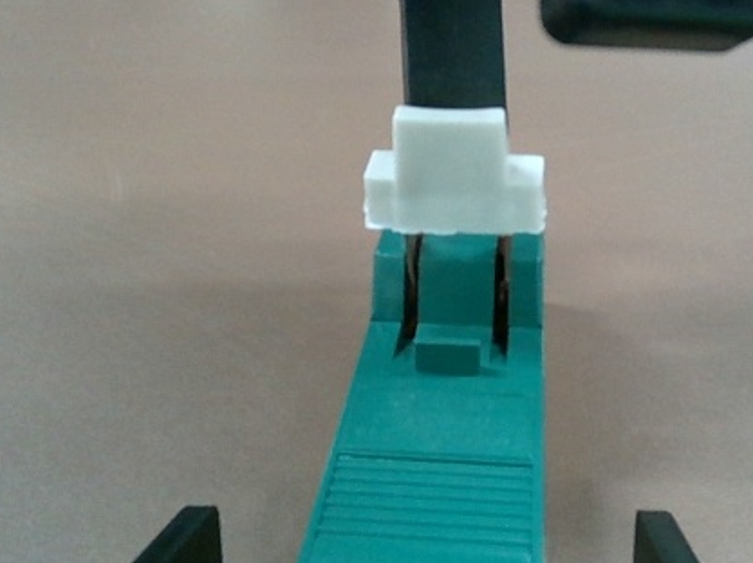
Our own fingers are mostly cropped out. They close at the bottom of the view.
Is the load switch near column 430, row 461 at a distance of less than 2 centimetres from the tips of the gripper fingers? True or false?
false

